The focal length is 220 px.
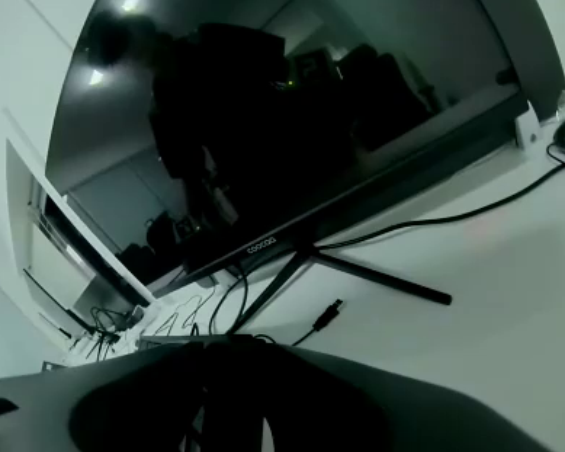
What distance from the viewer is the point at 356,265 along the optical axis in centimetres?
27.3

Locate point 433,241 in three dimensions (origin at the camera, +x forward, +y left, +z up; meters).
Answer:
(0.246, -0.179, -0.017)

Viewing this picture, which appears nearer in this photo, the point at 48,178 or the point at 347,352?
the point at 347,352

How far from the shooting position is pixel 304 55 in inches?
6.31

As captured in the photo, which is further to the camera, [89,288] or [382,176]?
[89,288]

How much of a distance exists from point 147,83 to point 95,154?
15.0cm

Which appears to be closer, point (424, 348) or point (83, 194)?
point (424, 348)

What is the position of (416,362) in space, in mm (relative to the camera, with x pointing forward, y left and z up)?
(160, -117, -110)

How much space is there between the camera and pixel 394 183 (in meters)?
0.200

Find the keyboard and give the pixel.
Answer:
(228, 446)

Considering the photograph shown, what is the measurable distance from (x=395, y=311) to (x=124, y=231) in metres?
0.407

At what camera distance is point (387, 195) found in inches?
12.47

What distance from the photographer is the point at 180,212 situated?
0.268 meters

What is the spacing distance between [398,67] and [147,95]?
0.241m

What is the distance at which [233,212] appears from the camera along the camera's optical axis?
0.827ft

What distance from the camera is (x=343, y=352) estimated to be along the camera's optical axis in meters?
0.209

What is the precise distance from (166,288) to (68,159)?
0.977ft

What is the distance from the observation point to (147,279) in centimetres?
37.5
